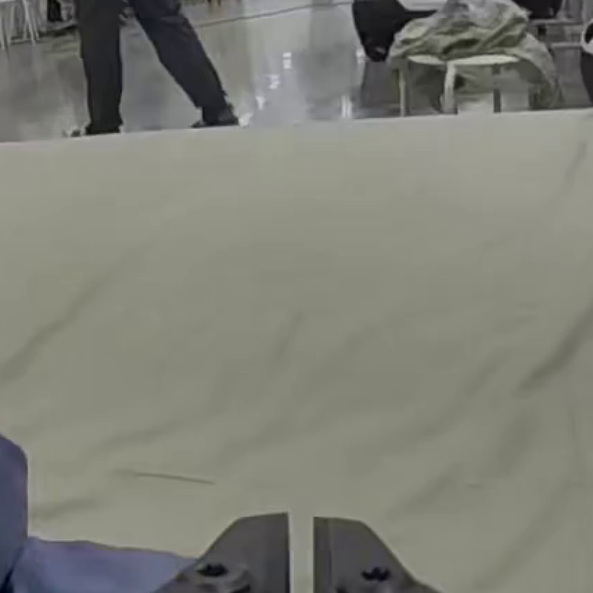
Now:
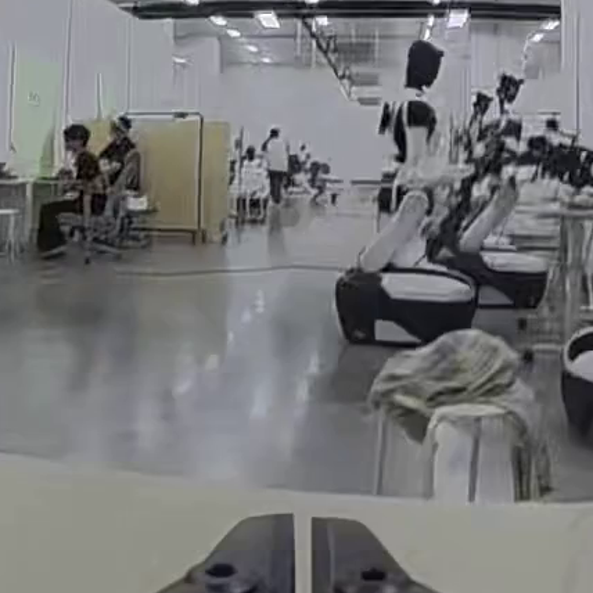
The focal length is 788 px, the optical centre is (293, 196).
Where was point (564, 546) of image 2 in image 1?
[571, 137]
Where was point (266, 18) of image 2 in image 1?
out of view
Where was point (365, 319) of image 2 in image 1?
[384, 34]
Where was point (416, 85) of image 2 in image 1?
out of view
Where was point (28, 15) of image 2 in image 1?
out of view
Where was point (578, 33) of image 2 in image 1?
out of view
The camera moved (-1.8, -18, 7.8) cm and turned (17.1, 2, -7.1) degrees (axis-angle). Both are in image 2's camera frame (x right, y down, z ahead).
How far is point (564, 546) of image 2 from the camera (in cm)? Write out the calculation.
Match in image 1: (571, 137)
Lens distortion: too large to triangulate
Depth ≈ 88.6 cm
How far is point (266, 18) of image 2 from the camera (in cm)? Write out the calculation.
Match in image 1: out of view, so can't triangulate
Depth ≈ 832.2 cm
